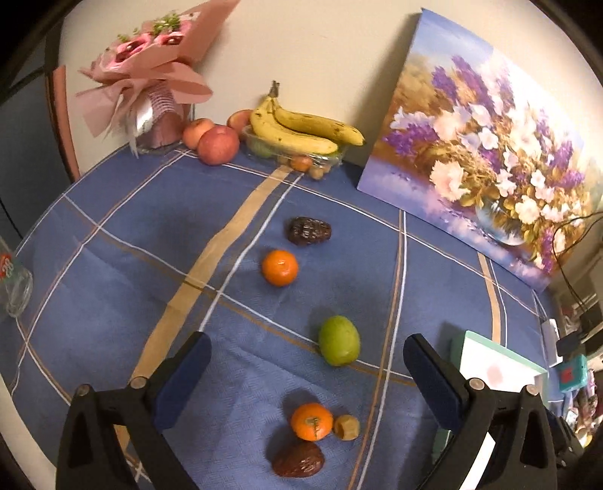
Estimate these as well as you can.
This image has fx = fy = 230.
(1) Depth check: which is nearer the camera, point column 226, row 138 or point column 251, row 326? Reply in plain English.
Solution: Point column 251, row 326, it seems.
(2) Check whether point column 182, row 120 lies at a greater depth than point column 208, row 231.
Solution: yes
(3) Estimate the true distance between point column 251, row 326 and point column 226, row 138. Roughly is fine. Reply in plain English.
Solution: The distance is about 31cm.
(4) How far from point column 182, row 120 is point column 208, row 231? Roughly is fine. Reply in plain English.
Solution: 28cm or so.
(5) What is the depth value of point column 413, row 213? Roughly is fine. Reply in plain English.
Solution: About 39cm from the camera.
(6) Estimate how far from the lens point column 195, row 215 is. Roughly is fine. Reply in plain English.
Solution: Close to 29cm.
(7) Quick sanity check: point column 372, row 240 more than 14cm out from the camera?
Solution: yes
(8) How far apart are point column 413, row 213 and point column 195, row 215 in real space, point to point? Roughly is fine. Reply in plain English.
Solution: About 37cm, straight-line.
